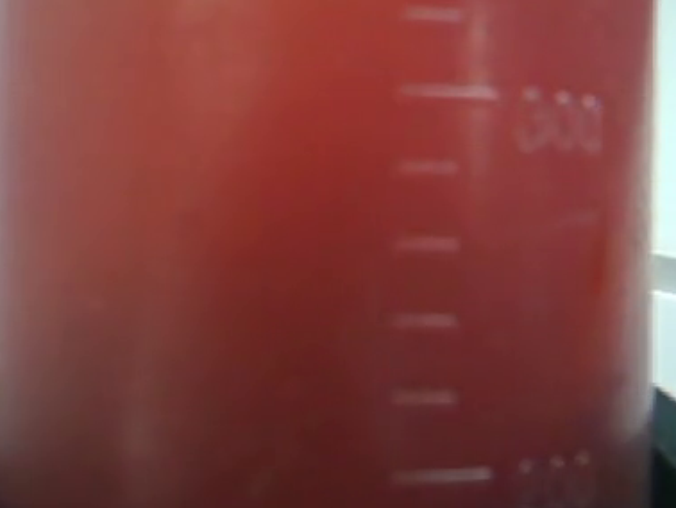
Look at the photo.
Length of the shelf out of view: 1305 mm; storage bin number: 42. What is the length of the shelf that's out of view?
1305 mm
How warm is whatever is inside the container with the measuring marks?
Can't tell from a photo.
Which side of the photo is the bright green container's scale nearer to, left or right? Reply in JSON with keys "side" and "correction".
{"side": "right", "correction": "The container looks red, not bright green."}
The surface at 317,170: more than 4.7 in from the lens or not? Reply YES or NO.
NO
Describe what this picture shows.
It is a blurry close-up of a red-looking container with pale measuring lines and numbers on it, with a strip of pale and dark background at the right edge.
